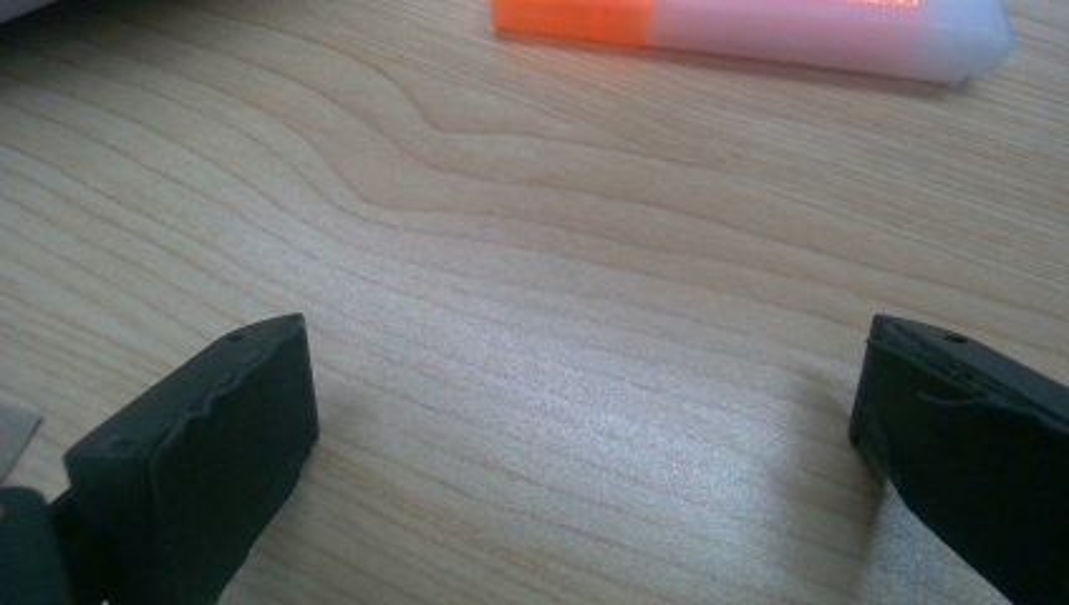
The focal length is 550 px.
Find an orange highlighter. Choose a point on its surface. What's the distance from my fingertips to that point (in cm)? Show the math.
Where the fingertips would meet: at (576, 334), depth ≈ 11.2 cm
Orange highlighter: at (755, 26), depth ≈ 12.9 cm
Forward = object depth - fingertip depth = 12.9 - 11.2 = 1.7 cm
Right of the fingertips ≈ 4.4 cm
Down from the fingertips ≈ -7.2 cm
Straight-line distance = √(forward² + right² + down²) = √(1.7² + 4.4² + (-7.2)²) = 8.6 cm
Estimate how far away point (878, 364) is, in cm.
7.7
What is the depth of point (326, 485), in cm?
9.2
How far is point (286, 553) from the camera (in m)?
0.09
